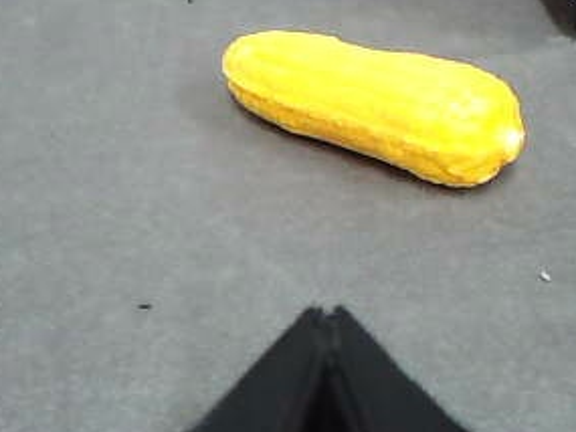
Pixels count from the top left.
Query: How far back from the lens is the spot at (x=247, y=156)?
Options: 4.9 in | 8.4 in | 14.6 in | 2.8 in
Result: 14.6 in
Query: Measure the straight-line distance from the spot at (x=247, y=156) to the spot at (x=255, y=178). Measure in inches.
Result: 0.7 in
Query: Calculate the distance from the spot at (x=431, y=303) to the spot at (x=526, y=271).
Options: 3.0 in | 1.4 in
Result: 1.4 in
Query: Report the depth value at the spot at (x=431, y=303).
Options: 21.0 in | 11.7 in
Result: 11.7 in
